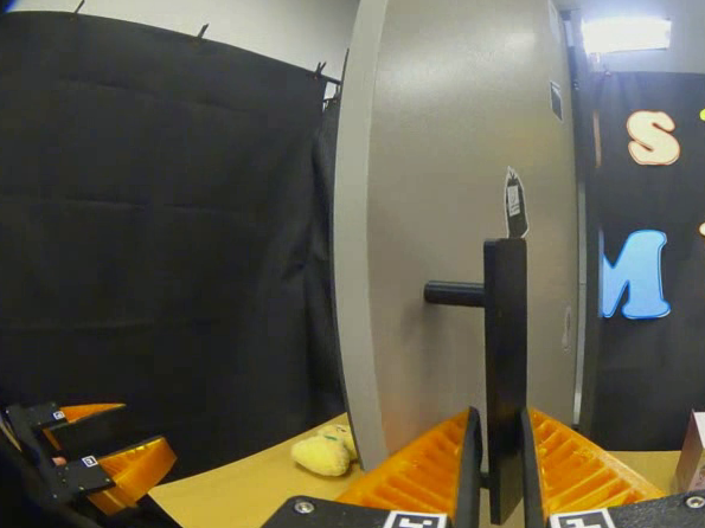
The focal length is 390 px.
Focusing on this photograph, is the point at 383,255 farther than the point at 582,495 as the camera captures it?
Yes

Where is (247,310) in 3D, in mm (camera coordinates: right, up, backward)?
(-350, -168, -1201)

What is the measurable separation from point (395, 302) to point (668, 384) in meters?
0.963

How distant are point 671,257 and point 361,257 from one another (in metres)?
0.970

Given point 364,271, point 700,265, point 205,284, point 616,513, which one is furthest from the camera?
point 205,284

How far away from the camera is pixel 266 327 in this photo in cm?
124.4

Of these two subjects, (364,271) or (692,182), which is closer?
(364,271)

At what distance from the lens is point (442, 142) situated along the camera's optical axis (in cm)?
14.9

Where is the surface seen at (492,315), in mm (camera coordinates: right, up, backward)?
(42, -19, -111)

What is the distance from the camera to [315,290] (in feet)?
4.342

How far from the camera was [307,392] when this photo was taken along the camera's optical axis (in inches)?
50.68

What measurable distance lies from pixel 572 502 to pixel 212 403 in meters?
1.204

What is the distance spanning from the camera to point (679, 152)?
707 millimetres

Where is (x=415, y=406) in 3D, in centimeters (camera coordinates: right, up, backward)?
(2.0, -6.1, -13.4)

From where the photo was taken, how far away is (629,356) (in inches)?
29.09

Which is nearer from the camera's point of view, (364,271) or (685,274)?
(364,271)

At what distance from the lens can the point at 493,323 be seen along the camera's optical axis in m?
0.111

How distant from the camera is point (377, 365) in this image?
12.2cm

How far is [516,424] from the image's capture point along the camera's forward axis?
12.1 cm

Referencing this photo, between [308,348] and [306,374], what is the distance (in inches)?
4.12

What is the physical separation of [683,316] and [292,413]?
4.078 feet

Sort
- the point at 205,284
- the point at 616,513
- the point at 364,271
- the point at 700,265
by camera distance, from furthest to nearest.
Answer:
the point at 205,284, the point at 700,265, the point at 364,271, the point at 616,513

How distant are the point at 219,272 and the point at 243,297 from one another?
11.9 centimetres
